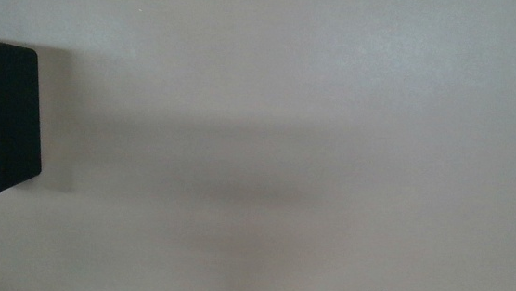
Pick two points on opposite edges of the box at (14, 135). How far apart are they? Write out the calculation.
Physical span ≈ 22.2 cm
Edge pixels: (14, 46), (14, 185)
Span in the image = 185 − 46 = 139 px
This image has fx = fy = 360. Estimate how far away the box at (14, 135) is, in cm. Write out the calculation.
Distance = focal length × physical span ÷ span in the image = 360 × 22.2 ÷ 139 = 57.5 cm
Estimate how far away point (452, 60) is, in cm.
52.3
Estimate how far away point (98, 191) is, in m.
0.649
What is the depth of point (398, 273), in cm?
60.9
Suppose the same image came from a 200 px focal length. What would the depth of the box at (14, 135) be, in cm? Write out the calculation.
Distance = focal length × physical span ÷ span in the image = 200 × 22.2 ÷ 139 = 31.9 cm
